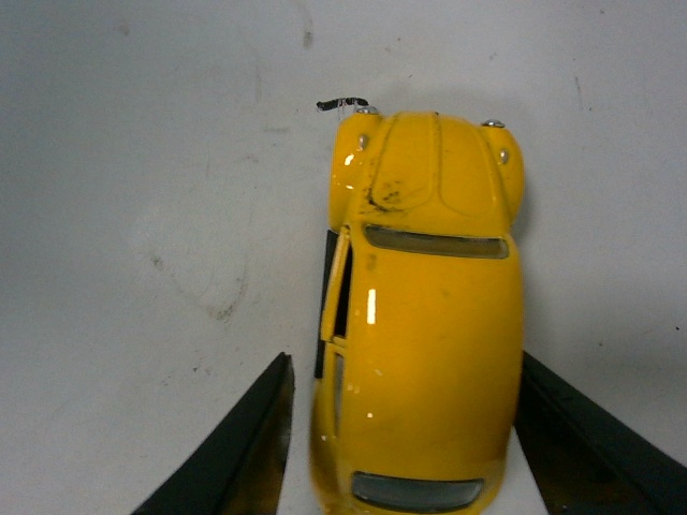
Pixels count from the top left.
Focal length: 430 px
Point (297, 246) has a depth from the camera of 5 inches.
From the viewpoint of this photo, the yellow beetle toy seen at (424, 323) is 3 inches away.
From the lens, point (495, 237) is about 4 inches away.
